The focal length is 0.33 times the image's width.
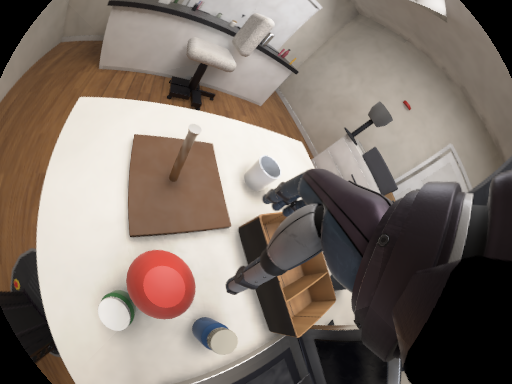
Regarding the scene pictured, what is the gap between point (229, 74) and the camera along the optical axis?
184.5cm

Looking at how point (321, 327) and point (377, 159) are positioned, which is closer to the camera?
point (321, 327)

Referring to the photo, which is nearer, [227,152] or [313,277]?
[313,277]

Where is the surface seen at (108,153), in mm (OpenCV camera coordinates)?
(-329, -86, 268)

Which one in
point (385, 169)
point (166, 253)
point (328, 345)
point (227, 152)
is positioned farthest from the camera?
point (385, 169)

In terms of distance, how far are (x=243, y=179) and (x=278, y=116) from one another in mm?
2674

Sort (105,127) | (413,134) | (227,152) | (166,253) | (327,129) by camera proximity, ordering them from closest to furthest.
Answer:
(166,253)
(105,127)
(227,152)
(413,134)
(327,129)

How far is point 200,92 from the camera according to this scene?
164.5cm

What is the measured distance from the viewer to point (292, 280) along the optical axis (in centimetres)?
41.4

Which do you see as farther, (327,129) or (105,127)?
(327,129)

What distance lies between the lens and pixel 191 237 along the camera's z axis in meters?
0.32

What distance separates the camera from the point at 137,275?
0.07 m

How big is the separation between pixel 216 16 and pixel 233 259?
10.154 ft

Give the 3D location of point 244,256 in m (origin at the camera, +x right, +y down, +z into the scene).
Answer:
(-0.027, 0.150, 0.372)

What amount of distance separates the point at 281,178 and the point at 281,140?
23.4 centimetres

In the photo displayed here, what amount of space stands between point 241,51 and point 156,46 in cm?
100.4

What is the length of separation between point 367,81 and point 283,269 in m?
3.21

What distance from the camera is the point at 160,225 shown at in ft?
0.91

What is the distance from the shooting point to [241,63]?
172.9 centimetres

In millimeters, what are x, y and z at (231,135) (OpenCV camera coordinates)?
(-82, -190, 542)

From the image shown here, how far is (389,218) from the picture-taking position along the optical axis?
0.125 feet

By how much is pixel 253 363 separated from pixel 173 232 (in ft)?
1.08

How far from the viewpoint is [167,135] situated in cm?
38.8
